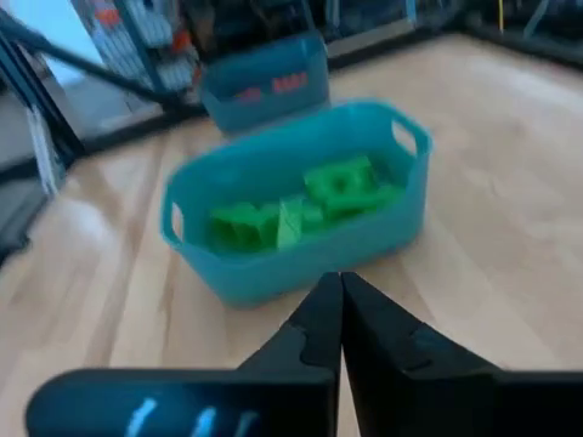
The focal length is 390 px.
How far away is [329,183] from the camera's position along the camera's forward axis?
36.1 centimetres

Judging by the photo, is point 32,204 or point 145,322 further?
point 32,204

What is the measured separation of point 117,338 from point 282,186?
20.1 centimetres

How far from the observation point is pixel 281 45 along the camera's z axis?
0.63 meters

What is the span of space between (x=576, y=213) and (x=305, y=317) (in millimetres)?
292

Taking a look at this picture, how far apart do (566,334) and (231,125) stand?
0.48 m

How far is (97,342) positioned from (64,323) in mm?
55

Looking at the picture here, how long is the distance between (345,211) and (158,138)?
471mm

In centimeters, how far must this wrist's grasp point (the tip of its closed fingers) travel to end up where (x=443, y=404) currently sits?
6.4

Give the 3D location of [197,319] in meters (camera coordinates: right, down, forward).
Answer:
(-0.073, 0.079, 0.307)

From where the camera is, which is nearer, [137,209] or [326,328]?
[326,328]

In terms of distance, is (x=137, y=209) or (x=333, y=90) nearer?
(x=137, y=209)

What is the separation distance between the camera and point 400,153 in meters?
0.35

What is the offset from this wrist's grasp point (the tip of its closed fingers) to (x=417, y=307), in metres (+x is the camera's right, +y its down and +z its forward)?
(0.069, 0.040, 0.148)

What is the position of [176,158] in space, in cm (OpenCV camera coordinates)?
(-17.0, -8.9, 58.8)

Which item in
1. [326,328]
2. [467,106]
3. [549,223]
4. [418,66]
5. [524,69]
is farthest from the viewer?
[418,66]

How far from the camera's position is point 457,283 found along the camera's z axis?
26.4 cm

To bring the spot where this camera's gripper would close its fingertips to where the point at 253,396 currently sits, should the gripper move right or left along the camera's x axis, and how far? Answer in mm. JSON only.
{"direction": "left", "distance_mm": 17}

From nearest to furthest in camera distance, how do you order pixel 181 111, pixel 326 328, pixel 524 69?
pixel 326 328 → pixel 524 69 → pixel 181 111

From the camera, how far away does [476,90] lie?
489mm

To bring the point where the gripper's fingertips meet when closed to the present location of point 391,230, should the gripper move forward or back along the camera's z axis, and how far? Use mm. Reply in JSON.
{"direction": "forward", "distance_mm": 182}

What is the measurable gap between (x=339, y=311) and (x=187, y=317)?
257 millimetres

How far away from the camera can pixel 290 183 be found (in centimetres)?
40.2

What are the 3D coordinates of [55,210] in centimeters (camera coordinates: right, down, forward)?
(-33.4, -1.1, 56.2)

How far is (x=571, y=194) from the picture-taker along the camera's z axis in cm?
29.8

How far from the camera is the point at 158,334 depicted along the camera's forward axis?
30.6 cm

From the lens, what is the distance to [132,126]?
0.73 meters
